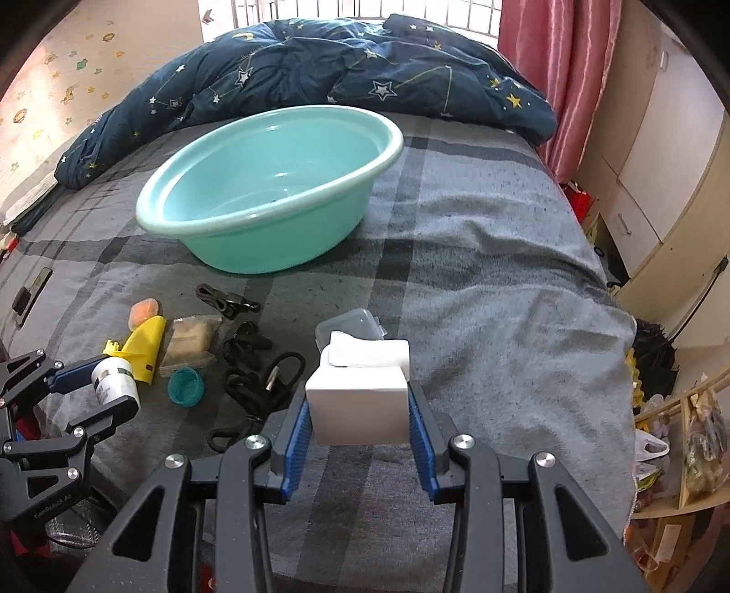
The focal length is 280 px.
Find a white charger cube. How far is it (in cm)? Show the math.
Location: (356, 404)
Edge pixels: (309, 405), (408, 404)
Apparent span = sqrt((408 - 309)^2 + (405 - 404)^2) = 99 px
True span: about 3.8 cm
Depth = focal length * true span / apparent span = 280 * 3.8 / 99 = 10.7 cm
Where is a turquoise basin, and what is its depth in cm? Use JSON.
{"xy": [269, 190], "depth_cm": 33.1}
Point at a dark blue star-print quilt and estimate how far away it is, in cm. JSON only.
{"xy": [366, 77], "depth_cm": 41.4}
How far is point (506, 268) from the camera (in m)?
0.24
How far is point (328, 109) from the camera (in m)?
0.28
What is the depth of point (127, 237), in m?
0.31
